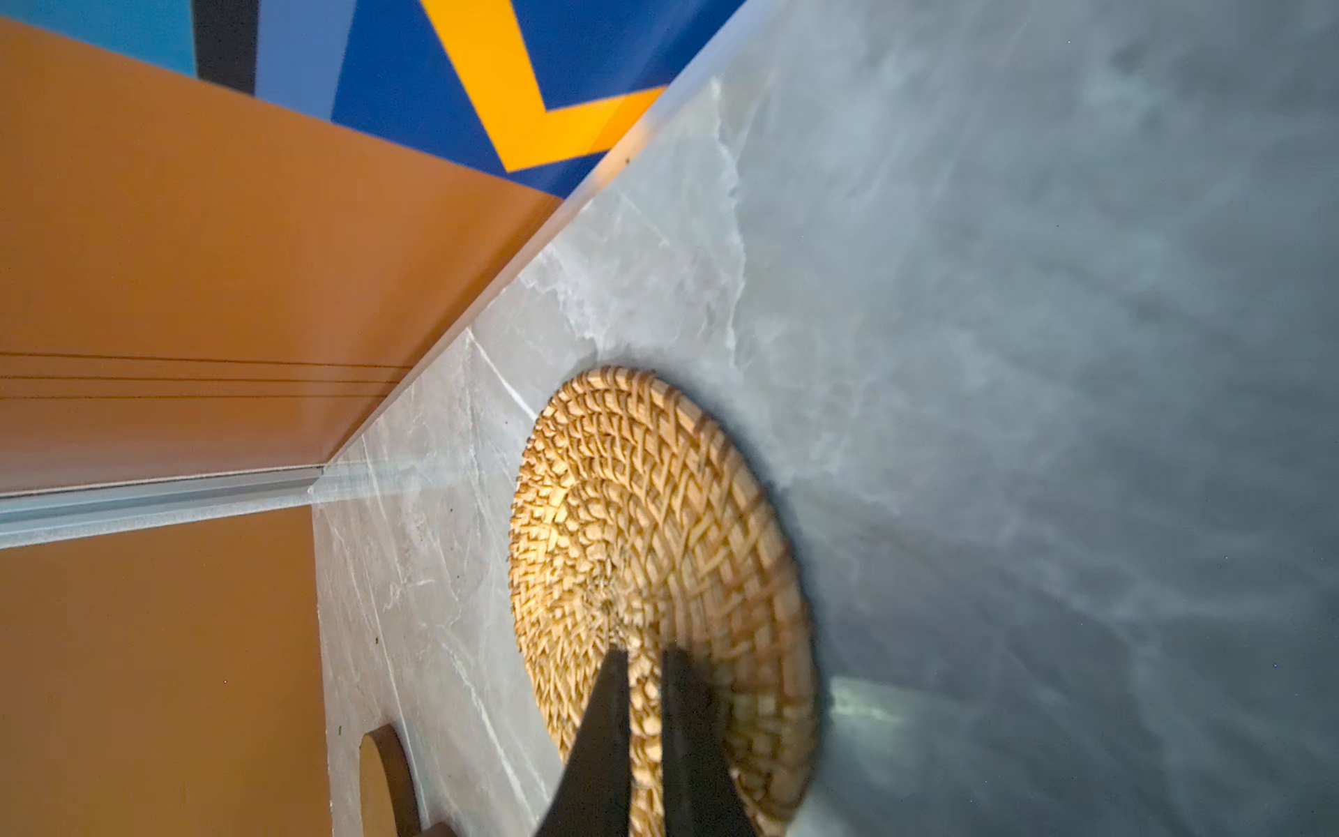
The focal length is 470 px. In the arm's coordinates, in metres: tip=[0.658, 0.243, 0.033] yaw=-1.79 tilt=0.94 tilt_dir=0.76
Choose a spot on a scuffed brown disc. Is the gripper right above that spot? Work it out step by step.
Scuffed brown disc: at (653, 562)
Spot straight below the gripper: (691, 651)
Offset right in the picture ≈ -0.005 m
Offset up in the picture ≈ 0.018 m
Picture right, in the arm's axes = (cos(yaw), sin(yaw)) = (cos(-1.79), sin(-1.79)) = (-0.217, -0.976)
Picture up, in the arm's axes = (-sin(yaw), cos(yaw)) = (0.976, -0.217)
Move = offset right × picture right + offset up × picture up = -0.005 × (-0.217, -0.976) + 0.018 × (0.976, -0.217) = (0.019, 0.001) m
Target = tip + move = (0.658, 0.243) + (0.019, 0.001) = (0.677, 0.244) m
Distance to move = √(0.019² + 0.001²) = 0.019 m
Lined up (within 0.02 m)? 0.019 < 0.02, so yes
